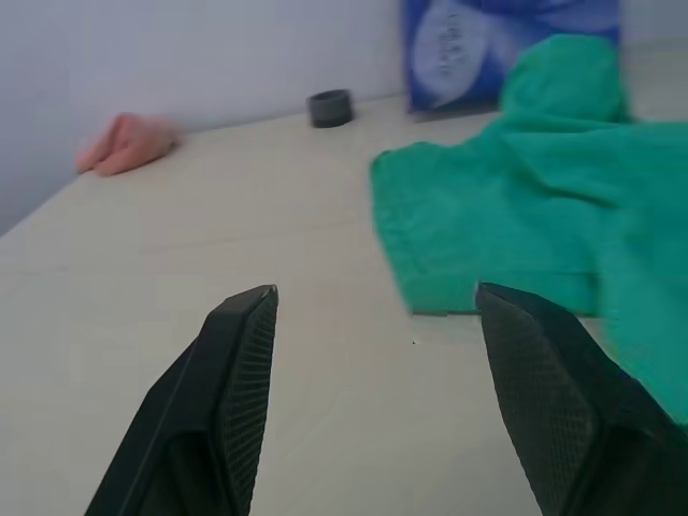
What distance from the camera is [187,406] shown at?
62 mm

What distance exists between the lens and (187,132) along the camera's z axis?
665 mm

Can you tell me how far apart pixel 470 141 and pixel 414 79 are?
17.7cm

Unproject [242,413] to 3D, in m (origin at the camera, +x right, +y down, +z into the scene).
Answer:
(-0.017, 0.026, 0.071)

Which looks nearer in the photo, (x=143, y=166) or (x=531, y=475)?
(x=531, y=475)

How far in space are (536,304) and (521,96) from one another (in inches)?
12.08

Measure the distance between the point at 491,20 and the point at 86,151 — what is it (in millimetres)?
558

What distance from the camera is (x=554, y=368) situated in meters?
0.067

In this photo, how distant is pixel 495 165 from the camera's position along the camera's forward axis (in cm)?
32.6

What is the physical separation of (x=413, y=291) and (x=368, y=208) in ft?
0.471

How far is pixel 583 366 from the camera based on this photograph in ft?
0.213

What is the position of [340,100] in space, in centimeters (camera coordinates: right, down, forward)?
(-0.6, -20.9, 55.2)

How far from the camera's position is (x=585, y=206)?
251 mm

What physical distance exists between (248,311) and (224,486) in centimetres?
3.0

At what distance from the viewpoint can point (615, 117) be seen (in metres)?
0.324

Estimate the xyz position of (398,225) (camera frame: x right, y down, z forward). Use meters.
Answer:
(0.038, -0.025, 0.300)

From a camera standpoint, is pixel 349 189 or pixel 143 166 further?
pixel 143 166

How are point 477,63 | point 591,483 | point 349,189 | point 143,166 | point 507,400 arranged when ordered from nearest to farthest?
point 591,483, point 507,400, point 349,189, point 477,63, point 143,166

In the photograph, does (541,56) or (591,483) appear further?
(541,56)

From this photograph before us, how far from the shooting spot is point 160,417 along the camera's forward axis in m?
0.062

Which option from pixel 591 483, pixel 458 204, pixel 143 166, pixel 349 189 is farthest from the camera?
pixel 143 166

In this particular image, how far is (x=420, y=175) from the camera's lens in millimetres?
348

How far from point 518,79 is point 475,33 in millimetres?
175
